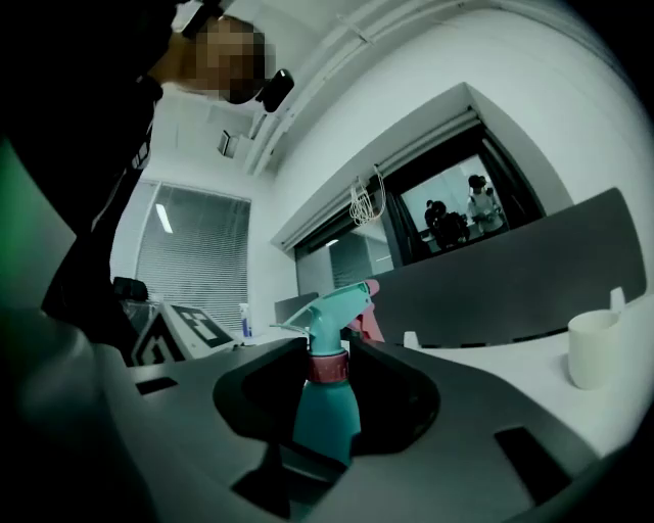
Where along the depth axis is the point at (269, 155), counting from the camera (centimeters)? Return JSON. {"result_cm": 166.6}
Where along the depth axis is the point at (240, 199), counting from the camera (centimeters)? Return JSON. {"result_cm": 173.1}
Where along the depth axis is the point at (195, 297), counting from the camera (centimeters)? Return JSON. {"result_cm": 122.6}
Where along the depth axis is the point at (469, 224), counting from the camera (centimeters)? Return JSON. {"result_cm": 75.3}
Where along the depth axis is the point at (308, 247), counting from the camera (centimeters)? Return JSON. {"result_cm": 199.1}
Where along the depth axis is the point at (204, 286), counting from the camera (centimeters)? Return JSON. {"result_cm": 130.6}
